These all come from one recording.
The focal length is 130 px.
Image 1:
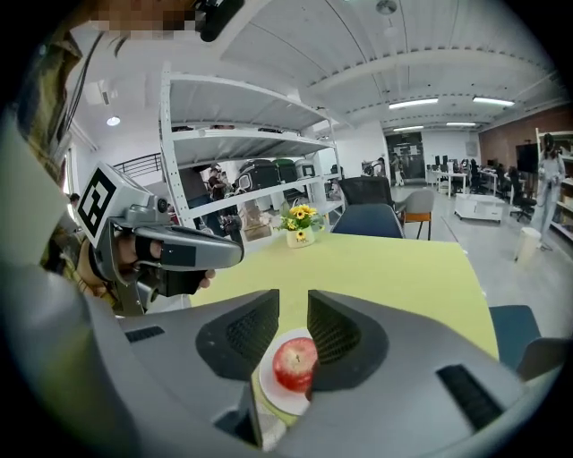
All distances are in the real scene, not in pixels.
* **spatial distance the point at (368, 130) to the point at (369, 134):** 12.6 cm
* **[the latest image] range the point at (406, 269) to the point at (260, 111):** 172.0 cm
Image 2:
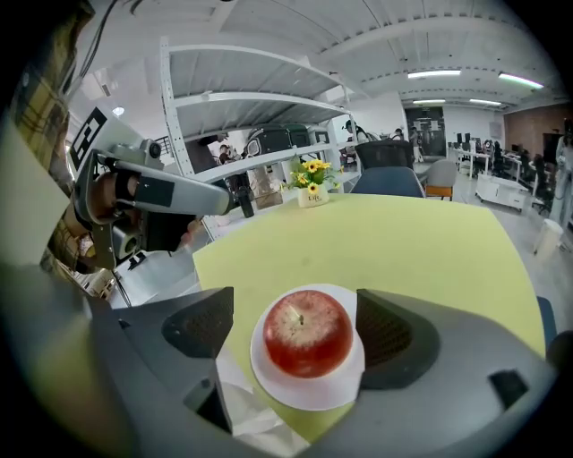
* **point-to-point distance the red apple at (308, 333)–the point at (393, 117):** 604.2 cm
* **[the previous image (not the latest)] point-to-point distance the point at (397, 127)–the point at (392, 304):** 665.8 cm
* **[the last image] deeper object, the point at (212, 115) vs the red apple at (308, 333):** The point at (212, 115)
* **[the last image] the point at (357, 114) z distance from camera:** 391.1 cm
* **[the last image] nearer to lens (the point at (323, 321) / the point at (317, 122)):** The point at (323, 321)
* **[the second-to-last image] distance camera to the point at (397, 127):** 372.0 cm
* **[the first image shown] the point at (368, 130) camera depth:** 409.8 cm
